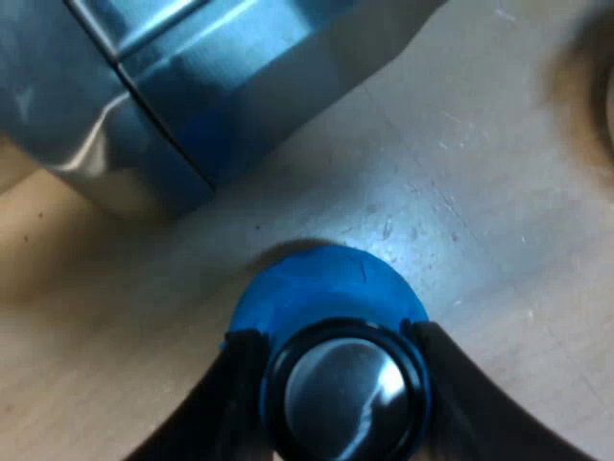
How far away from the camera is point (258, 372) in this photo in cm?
10.6

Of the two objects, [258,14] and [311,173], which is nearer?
[258,14]

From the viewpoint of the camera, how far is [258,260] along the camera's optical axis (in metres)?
0.157

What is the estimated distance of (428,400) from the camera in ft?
0.297

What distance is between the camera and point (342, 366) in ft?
0.275

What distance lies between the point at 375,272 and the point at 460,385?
0.053 meters

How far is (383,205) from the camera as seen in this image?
0.527 ft

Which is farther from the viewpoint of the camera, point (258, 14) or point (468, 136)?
point (468, 136)

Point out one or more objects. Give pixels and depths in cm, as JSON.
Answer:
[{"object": "blue tamper", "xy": [321, 288], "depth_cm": 13.0}]

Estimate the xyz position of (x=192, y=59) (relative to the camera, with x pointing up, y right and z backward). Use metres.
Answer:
(0.032, -0.021, -0.100)

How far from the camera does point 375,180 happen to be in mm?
160

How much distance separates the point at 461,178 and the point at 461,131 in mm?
13

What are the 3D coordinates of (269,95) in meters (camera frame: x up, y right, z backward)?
(0.030, -0.009, -0.116)

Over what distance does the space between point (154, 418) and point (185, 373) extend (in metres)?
0.014

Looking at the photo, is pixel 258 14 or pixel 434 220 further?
pixel 434 220

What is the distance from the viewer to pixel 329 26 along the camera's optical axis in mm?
108

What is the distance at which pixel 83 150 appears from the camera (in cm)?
10.1

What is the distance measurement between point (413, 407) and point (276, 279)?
5.9cm
